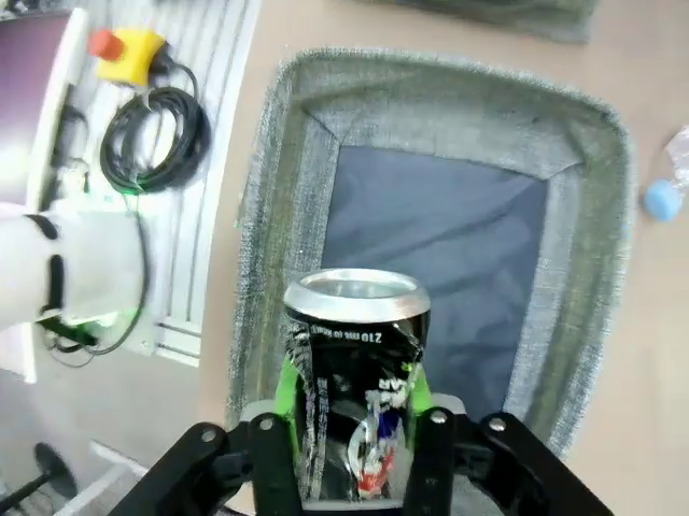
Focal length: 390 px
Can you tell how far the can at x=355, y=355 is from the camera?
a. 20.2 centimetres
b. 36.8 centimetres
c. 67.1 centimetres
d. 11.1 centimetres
d
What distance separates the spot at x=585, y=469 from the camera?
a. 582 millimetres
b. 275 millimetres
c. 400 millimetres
b
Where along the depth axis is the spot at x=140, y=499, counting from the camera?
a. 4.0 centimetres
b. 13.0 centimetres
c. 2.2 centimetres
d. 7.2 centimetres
d
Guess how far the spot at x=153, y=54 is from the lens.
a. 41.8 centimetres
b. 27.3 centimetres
a
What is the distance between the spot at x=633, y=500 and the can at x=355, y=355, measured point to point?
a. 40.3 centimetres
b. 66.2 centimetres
a
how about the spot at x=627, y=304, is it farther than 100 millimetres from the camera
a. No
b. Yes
b
